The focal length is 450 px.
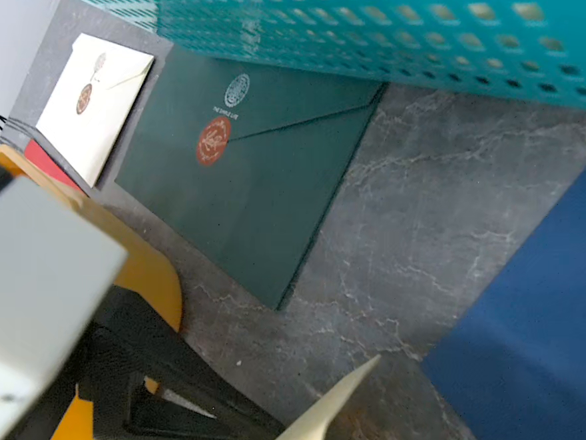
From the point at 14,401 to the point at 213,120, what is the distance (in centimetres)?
23.7

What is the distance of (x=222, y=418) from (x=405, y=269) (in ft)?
0.275

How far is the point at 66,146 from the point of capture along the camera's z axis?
0.468 m

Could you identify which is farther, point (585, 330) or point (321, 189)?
point (321, 189)

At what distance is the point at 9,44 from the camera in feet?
2.365

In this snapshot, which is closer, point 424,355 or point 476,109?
point 424,355

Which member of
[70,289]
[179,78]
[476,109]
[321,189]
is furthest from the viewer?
[179,78]

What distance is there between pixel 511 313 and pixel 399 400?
46 mm

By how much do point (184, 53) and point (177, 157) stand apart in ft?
0.277

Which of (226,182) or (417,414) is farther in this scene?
(226,182)

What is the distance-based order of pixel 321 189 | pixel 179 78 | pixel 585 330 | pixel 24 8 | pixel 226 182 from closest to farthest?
pixel 585 330 < pixel 321 189 < pixel 226 182 < pixel 179 78 < pixel 24 8

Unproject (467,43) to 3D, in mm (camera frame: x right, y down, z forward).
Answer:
(45, -41, 117)

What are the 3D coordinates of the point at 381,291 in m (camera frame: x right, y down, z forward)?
(0.034, 0.026, 0.164)

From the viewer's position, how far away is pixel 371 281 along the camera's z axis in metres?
0.169

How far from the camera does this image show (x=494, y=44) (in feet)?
0.363

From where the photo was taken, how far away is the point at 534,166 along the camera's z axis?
0.140 m

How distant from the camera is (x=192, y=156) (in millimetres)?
292

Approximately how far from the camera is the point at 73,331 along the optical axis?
0.071 meters

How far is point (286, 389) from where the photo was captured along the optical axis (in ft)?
0.591

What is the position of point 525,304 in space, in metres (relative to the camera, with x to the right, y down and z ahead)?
(0.070, 0.024, 0.125)

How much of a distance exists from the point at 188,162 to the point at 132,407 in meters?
0.158

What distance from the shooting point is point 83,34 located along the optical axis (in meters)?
0.547

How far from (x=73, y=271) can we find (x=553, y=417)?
4.66 inches
